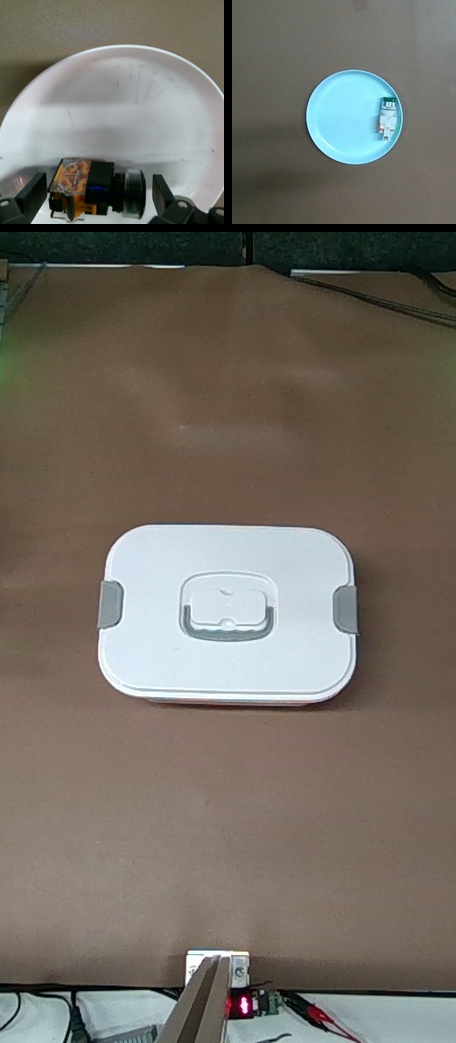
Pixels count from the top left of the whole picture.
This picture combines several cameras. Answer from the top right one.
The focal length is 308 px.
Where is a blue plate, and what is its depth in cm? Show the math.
Pixel: (341, 124)
Opposite edges: (306, 117), (402, 117)
Size in pixels = 402 - 306 = 96 px
Actual size ~ 18.5 cm
Distance from the camera = focal length * actual size / size in pixels = 308 * 18.5 / 96 = 59.4 cm
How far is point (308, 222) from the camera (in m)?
0.64
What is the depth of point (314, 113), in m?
0.59
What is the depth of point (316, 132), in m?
0.60
